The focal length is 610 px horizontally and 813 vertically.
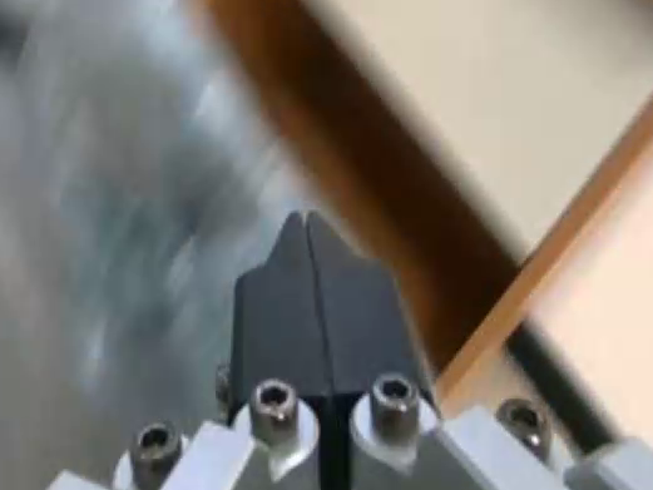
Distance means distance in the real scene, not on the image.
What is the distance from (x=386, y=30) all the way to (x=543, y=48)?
0.407ft

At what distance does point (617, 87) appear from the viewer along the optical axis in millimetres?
399

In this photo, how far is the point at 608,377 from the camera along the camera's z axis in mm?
829

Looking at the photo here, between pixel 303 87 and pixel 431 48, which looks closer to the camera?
pixel 431 48

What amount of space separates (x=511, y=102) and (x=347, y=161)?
352 millimetres

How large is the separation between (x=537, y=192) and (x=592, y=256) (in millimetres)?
387

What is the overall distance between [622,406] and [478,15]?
0.55m

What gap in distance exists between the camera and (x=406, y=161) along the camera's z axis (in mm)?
837

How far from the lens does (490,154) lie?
0.47 meters

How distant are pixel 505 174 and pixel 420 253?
0.967ft

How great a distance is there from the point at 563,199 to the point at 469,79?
9.2 centimetres

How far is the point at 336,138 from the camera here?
31.21 inches

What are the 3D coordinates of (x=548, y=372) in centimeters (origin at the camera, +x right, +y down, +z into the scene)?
(30.0, 12.9, 87.8)

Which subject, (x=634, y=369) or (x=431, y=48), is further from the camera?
(x=634, y=369)

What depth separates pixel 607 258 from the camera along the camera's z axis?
30.89 inches

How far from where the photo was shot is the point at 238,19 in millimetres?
701

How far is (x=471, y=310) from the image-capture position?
28.98 inches

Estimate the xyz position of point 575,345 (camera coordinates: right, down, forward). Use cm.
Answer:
(32.3, 9.7, 84.3)

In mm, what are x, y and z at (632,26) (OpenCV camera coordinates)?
(184, -100, 382)

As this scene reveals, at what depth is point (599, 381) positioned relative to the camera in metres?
0.84
